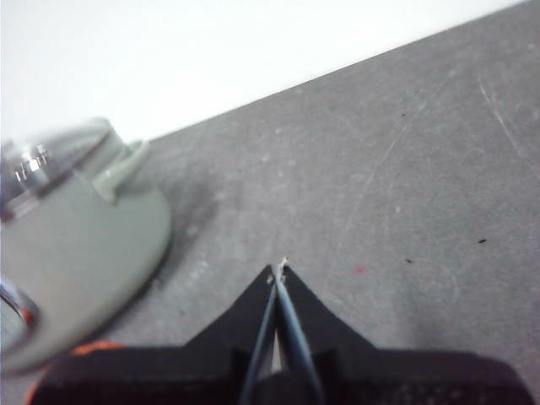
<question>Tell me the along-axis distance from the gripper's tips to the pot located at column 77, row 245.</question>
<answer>About 6.4 in.</answer>
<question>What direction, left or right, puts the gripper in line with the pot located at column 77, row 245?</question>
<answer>Left.</answer>
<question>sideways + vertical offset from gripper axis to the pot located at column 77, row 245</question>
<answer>Left by 6.3 in; down by 2.9 in.</answer>
